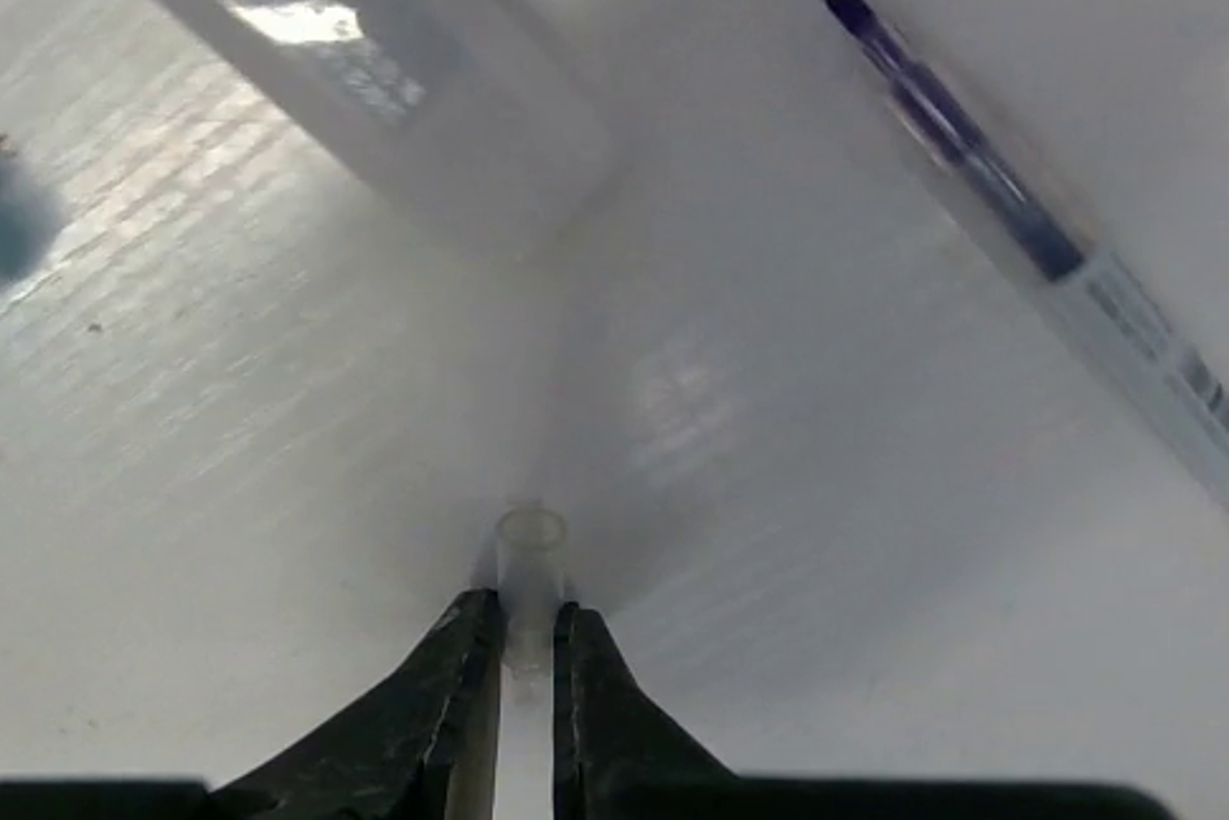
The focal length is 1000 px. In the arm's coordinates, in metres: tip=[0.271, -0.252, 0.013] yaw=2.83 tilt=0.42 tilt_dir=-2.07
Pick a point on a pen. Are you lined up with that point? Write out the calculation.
Pen: at (1113, 321)
Spot straight below the gripper: (527, 619)
Error right in the image ~ 0.076 m
Error up in the image ~ 0.047 m
Image right, in the arm's axes = (cos(yaw), sin(yaw)) = (cos(2.83), sin(2.83)) = (-0.952, 0.307)
Image up, in the arm's axes = (-sin(yaw), cos(yaw)) = (-0.307, -0.952)
Move = error right * image right + error up * image up = 0.076 * (-0.952, 0.307) + 0.047 * (-0.307, -0.952) = (-0.087, -0.021) m
New position = tip + move = (0.271, -0.252) + (-0.087, -0.021) = (0.184, -0.273) m
Length of the move = sqrt((-0.087)**2 + (-0.021)**2) = 0.089 m
Lined up (within 0.02 m)? 0.089 >= 0.02, so no
